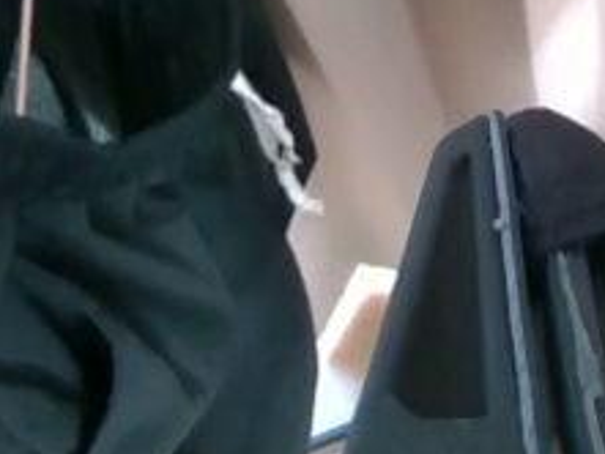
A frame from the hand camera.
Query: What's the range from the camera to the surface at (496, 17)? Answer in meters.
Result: I'd say 0.799 m.
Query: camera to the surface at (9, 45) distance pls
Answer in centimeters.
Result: I'd say 42.7 cm.
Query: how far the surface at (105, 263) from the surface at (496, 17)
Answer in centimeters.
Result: Looks like 53.2 cm.
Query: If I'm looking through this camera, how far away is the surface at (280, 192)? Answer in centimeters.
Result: I'd estimate 53.3 cm.
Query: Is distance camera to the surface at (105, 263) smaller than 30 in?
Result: Yes
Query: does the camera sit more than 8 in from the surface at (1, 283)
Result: Yes
